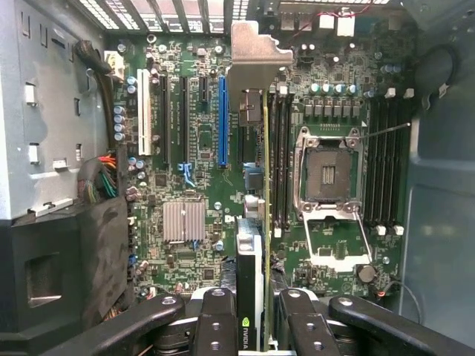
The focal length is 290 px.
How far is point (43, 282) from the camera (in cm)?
18.8
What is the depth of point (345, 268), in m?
0.281
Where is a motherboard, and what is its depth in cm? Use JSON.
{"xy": [197, 159], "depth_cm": 31.5}
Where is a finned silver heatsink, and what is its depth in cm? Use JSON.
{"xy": [183, 218], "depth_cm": 31.7}
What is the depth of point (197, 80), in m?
0.306
